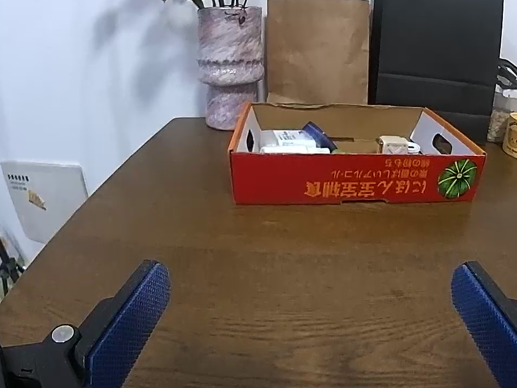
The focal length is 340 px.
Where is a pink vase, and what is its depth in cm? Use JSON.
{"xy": [229, 33], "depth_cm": 54.8}
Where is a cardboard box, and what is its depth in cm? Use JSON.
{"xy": [446, 171], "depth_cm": 39.9}
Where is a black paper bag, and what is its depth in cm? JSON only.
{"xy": [436, 31], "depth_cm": 55.9}
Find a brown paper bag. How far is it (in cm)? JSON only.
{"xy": [316, 38], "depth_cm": 61.4}
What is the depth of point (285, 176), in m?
0.384
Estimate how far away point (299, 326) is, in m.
0.241
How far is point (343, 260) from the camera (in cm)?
31.7
